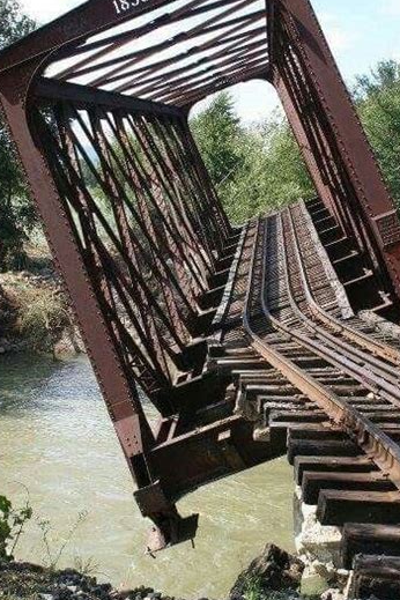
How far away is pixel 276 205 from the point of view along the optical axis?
30.3 metres

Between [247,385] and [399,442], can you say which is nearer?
[399,442]

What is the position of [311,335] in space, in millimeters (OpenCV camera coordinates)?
(1088, 349, 7350)

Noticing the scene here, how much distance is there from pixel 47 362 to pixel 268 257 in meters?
11.1

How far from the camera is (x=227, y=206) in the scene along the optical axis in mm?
34358

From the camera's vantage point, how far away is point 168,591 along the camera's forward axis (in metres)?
8.47

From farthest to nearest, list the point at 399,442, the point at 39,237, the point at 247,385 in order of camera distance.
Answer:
the point at 39,237
the point at 247,385
the point at 399,442

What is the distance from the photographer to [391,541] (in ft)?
9.75

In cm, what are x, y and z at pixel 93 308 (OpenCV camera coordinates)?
(-90, 7, 638)

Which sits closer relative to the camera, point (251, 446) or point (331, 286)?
point (251, 446)

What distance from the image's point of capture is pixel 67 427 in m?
16.4

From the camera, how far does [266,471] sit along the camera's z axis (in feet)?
42.9

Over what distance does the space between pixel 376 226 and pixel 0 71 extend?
3605 millimetres

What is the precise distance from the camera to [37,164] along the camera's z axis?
644 centimetres

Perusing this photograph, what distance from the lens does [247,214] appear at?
32507 millimetres

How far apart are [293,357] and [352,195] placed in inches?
188

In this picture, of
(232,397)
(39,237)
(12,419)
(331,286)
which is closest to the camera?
(232,397)

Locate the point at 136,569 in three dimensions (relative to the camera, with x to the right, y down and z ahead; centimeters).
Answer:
(-74, 319, 909)

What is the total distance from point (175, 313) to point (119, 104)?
2.97 m

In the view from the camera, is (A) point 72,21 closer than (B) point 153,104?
Yes

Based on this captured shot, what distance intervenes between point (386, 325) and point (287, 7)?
10.2 feet

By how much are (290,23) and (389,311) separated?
12.1 feet

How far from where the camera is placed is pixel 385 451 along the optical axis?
12.1 ft
